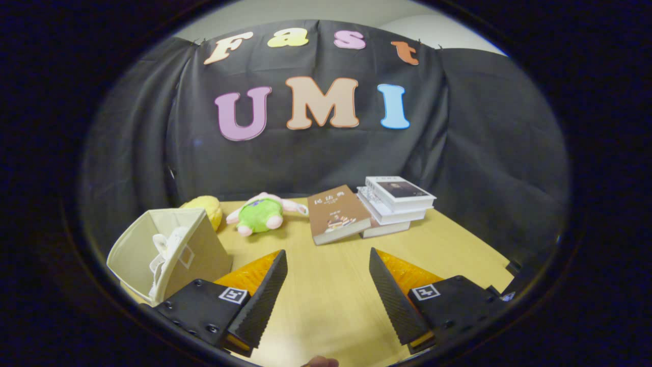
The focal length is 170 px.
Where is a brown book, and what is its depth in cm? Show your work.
Location: (337, 214)
Edges: (310, 223), (364, 204)
Span in pixels = √((364 - 310)² + (223 - 204)²) = 57 px
True span ≈ 17.7 cm
Distance from the camera = focal length · true span / span in pixels = 170 · 17.7 / 57 = 52.8 cm
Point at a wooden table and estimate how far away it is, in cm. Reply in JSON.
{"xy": [326, 285], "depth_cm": 29.7}
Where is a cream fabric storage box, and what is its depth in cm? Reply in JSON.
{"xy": [196, 254], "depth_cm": 18.9}
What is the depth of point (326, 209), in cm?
54.3
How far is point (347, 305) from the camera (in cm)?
24.6
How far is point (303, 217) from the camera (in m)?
0.57
